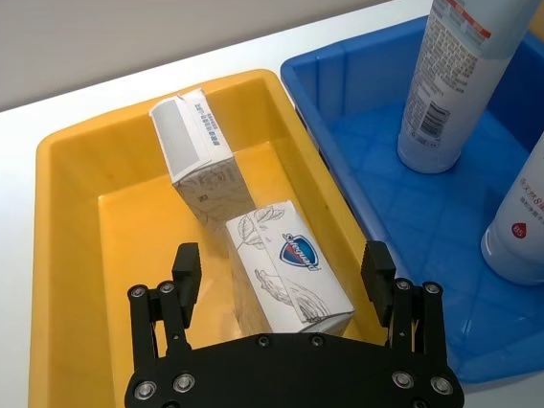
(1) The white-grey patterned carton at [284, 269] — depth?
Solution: 15.0 cm
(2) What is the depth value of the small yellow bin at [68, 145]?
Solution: 27.1 cm
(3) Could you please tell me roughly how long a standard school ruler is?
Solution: About 30 centimetres
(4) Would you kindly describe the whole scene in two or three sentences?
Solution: Two plastic bins, one yellow and one blue, sit side by side on a white surface. The yellow one holds two printed white cartons, and the blue one holds two white bottles. A black two-fingered gripper reaches in from the bottom of the view.
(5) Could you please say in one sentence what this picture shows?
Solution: A black gripper is positioned over a yellow bin holding two white cartons, with a blue bin containing two white bottles beside it.
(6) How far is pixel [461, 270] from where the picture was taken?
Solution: 25.4 cm
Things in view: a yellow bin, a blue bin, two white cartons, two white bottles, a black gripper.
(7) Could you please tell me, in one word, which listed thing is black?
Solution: Gripper
